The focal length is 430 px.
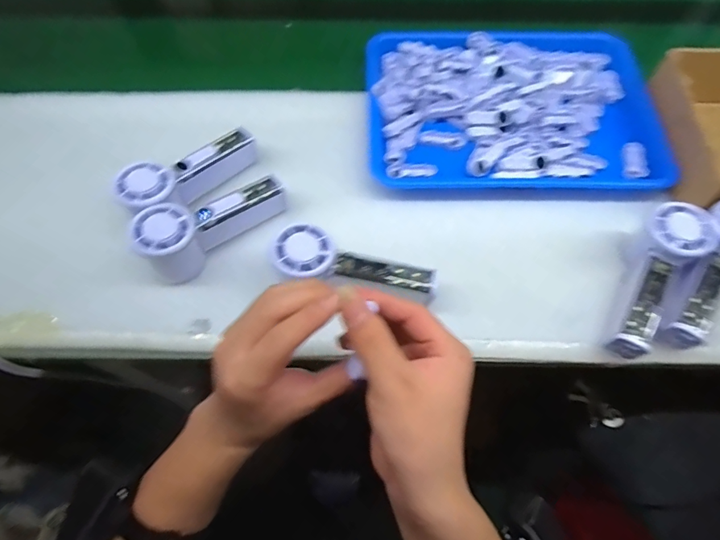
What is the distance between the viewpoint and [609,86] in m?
0.549

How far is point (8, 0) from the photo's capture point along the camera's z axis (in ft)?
2.105

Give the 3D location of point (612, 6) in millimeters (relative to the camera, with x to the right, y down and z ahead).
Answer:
(405, -423, 697)

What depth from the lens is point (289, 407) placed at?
0.294 meters

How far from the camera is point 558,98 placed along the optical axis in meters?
0.537

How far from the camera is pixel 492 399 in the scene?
2.648 ft

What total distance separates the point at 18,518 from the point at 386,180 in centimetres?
73.2

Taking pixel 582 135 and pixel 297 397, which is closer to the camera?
pixel 297 397

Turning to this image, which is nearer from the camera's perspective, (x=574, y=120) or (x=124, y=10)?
(x=574, y=120)

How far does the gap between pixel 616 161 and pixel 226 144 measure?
0.443m

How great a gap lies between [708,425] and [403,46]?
581mm

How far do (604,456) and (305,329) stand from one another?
495 mm

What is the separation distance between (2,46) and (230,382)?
742 mm

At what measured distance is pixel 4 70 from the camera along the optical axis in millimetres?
700

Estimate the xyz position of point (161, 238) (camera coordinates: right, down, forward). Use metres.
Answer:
(-0.180, -0.029, 0.394)

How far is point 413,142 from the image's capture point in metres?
0.511

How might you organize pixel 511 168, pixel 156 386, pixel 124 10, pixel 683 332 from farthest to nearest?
pixel 124 10 > pixel 156 386 > pixel 511 168 > pixel 683 332

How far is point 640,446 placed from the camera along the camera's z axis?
527 millimetres

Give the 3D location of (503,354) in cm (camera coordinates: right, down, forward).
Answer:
(13.5, 8.0, 40.9)

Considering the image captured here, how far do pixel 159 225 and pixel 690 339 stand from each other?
489mm

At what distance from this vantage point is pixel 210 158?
45.8 cm

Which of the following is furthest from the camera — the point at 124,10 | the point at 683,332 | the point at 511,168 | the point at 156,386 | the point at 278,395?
the point at 124,10

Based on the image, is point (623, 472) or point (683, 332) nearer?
point (683, 332)
